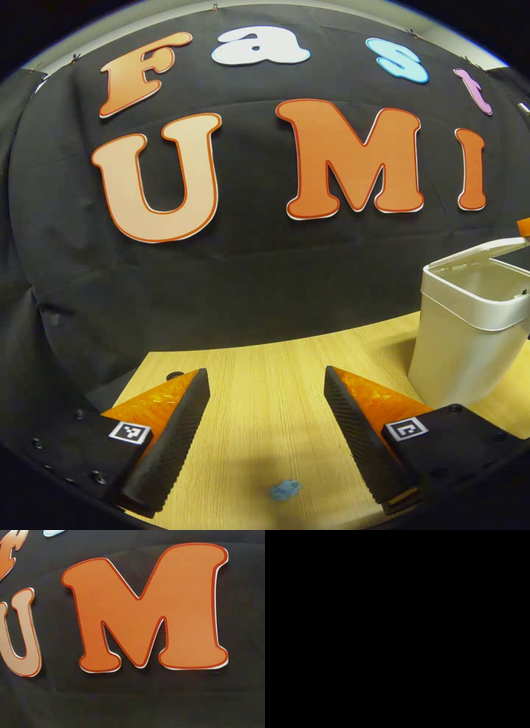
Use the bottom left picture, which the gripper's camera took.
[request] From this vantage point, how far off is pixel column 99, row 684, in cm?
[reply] Roughly 48.5 centimeters.
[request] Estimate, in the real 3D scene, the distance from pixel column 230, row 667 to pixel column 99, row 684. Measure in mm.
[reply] Best guess: 314 millimeters.
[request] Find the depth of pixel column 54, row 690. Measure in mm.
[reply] It's 554 millimeters away.
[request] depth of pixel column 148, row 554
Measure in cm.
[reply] It's 37.0 centimeters away.
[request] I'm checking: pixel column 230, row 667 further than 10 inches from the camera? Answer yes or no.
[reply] yes
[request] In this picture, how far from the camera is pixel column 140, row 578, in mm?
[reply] Somewhere near 384 millimeters.
